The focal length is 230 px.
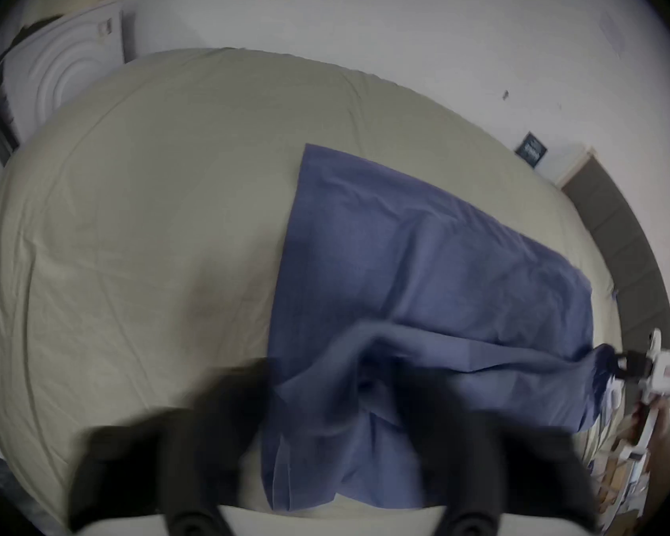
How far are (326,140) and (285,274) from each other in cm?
18.9

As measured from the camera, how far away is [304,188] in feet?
0.645

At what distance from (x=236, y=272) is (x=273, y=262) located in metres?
0.029

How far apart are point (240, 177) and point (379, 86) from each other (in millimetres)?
524

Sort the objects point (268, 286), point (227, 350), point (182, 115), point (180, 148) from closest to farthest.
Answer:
1. point (227, 350)
2. point (268, 286)
3. point (180, 148)
4. point (182, 115)

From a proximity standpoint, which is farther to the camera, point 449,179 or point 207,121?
point 449,179

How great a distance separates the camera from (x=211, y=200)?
0.171 meters

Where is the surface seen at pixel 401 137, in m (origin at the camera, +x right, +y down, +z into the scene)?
(0.109, -0.211, 0.316)

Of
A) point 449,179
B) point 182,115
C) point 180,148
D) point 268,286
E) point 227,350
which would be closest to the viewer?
point 227,350

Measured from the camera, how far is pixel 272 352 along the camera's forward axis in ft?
0.439

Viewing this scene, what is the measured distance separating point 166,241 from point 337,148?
21.1cm

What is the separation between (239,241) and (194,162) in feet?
0.368

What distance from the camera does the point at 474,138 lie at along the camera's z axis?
48.1cm

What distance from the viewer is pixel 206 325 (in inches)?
5.18

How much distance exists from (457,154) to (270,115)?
0.349 metres

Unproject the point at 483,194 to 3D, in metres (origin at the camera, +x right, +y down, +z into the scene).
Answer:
(0.252, -0.123, 0.316)

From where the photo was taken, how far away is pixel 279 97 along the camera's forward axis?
0.284 metres

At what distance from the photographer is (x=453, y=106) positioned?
659 mm

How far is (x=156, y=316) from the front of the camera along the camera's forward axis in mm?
122

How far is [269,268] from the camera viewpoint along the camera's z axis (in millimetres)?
161

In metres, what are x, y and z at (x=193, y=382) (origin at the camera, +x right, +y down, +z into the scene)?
(-0.090, 0.074, 0.113)

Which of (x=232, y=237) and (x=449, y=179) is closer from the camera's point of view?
(x=232, y=237)
